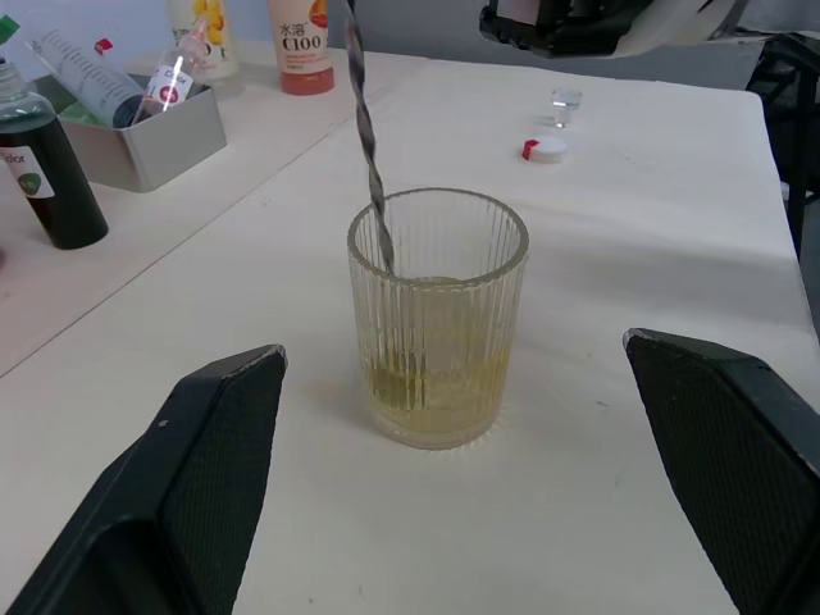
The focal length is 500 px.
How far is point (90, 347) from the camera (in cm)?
28.1
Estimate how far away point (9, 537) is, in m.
0.20
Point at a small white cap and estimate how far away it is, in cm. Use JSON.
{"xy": [545, 150], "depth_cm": 43.2}
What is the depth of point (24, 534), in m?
0.20
